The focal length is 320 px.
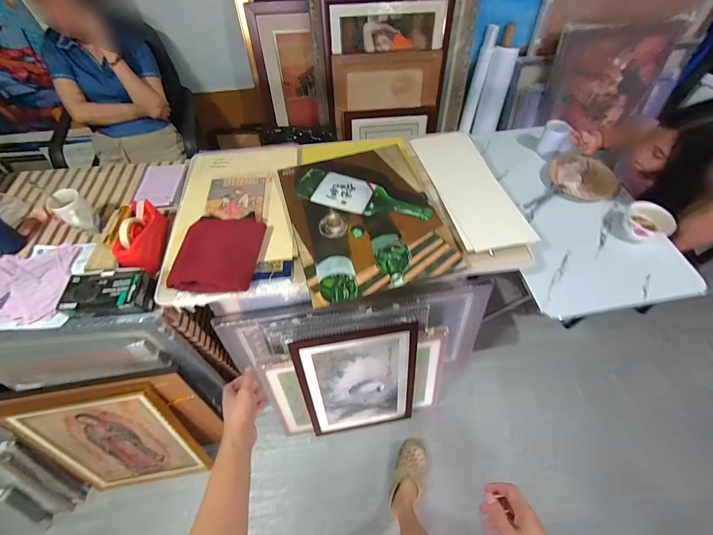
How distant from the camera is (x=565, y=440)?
4.400ft

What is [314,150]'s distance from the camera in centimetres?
115.2

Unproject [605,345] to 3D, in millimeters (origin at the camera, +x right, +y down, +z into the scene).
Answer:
(1159, 361, 1509)

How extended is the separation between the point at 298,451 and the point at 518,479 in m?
0.890

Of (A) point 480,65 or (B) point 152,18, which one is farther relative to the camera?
(A) point 480,65

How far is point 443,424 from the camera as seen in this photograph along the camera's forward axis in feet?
4.518

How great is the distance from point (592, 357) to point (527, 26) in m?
1.571

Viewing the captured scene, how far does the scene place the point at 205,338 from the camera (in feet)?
3.437

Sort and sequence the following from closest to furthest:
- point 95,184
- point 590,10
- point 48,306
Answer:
point 48,306 < point 95,184 < point 590,10

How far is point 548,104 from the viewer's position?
1.696 metres

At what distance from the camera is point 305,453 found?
4.206 feet

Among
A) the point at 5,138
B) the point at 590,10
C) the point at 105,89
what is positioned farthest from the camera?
the point at 5,138

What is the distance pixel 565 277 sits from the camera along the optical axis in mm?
1175

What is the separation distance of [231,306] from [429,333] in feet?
2.127

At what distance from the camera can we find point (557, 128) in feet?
3.880

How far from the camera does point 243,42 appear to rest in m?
1.515

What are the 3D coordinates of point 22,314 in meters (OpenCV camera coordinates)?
(-0.846, 0.120, 0.821)

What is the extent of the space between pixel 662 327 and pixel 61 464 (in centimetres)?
249.7

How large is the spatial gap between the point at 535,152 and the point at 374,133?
0.790 m

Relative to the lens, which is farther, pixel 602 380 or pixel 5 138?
pixel 5 138

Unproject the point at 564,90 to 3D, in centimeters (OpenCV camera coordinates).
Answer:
(105.8, -90.0, 164.9)

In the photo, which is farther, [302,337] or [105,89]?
[105,89]

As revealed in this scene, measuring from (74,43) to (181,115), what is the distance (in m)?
0.401
